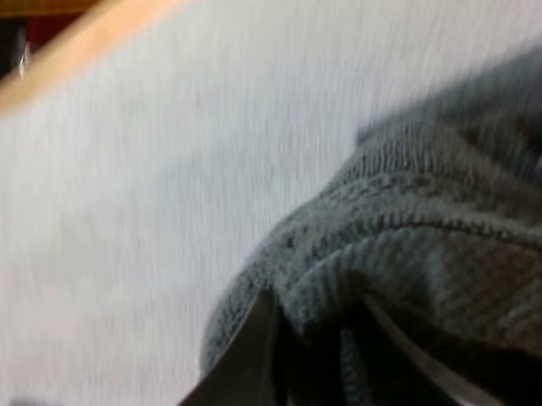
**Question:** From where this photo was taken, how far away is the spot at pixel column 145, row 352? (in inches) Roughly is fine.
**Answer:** 16 inches

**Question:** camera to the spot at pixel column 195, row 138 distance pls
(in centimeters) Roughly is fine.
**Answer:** 41 centimeters

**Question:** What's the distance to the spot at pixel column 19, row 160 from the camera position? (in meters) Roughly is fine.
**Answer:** 0.60 meters

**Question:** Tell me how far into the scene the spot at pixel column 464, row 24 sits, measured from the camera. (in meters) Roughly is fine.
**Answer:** 0.29 meters

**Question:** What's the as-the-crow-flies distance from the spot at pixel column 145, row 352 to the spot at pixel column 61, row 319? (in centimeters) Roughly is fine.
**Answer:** 13 centimeters

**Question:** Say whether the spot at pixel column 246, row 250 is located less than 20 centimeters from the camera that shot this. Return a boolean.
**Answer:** False

